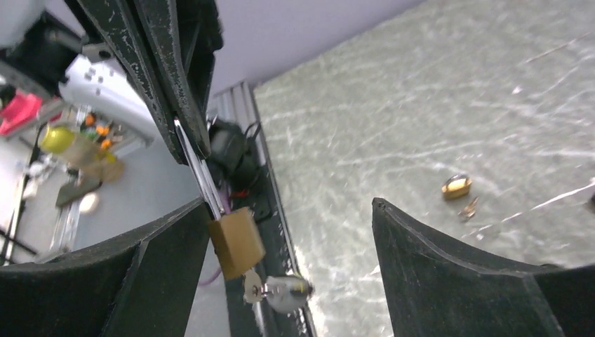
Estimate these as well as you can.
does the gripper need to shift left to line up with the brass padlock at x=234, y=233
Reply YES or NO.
YES
